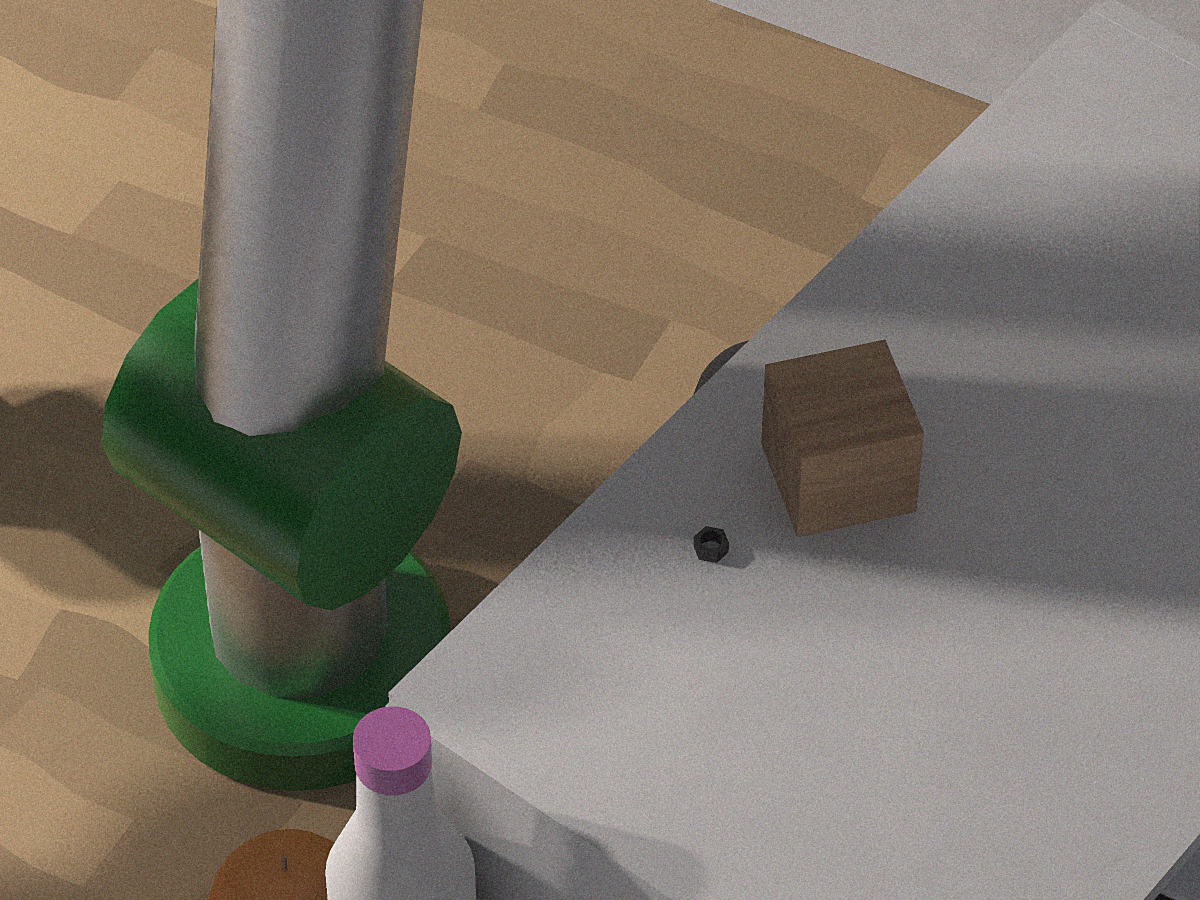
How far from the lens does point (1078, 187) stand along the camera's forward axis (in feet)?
6.06

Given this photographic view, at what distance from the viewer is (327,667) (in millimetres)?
1845

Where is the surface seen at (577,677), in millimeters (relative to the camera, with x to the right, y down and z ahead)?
(-9, 91, 1680)

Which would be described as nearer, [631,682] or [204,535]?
[631,682]

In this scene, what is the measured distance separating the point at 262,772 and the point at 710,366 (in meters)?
0.29

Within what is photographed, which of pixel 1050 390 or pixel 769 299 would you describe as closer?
pixel 1050 390

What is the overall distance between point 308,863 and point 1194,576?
1.283 feet

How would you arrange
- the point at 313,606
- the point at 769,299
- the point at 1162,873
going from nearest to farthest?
the point at 1162,873
the point at 313,606
the point at 769,299

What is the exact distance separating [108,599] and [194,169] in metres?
0.27

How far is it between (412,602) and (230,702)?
0.317 ft

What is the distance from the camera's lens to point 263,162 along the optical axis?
1.63 m

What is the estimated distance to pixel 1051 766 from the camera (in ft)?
5.42

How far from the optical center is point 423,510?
1.79m

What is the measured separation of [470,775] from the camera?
65.36 inches

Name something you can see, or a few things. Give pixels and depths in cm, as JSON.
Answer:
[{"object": "block", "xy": [841, 438], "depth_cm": 169.1}]

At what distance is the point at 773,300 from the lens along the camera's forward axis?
2050mm

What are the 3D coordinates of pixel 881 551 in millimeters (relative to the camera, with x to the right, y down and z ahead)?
(116, 42, 1720)

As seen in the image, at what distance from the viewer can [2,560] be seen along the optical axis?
1.95 m
